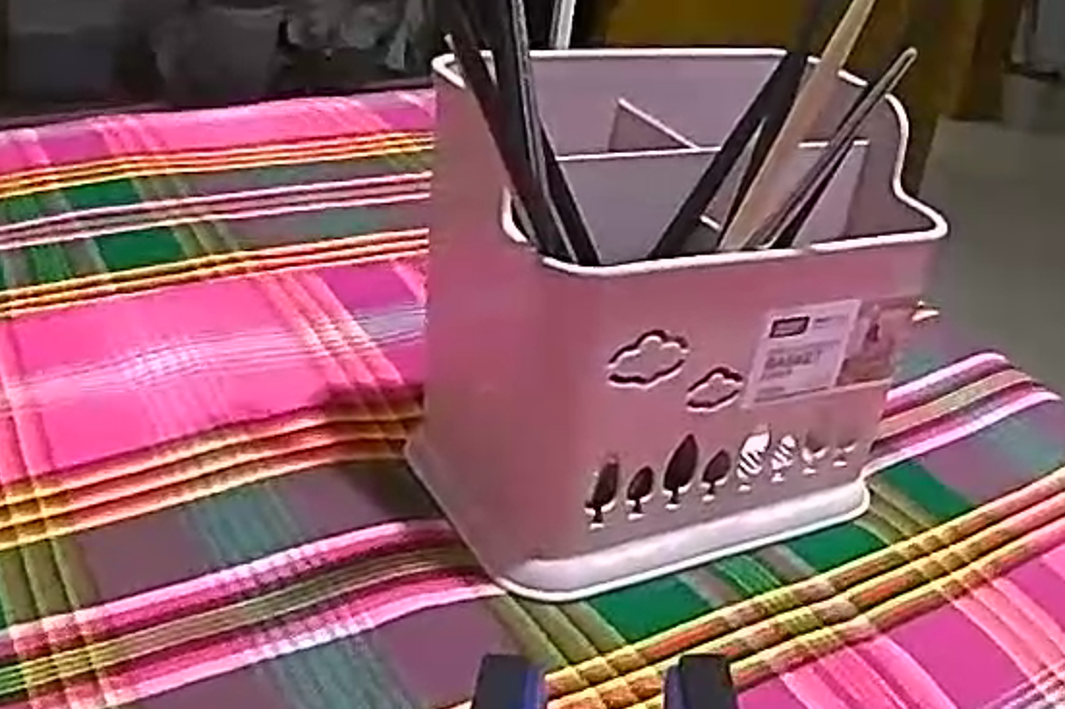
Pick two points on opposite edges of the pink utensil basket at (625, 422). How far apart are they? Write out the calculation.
Physical size ≈ 17.9 cm
Edges: (662, 572), (696, 50)
Size in pixels = √((696 − 662)² + (572 − 50)²) = 523 px
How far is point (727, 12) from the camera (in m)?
1.777
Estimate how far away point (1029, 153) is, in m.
3.345
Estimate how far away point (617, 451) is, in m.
0.345
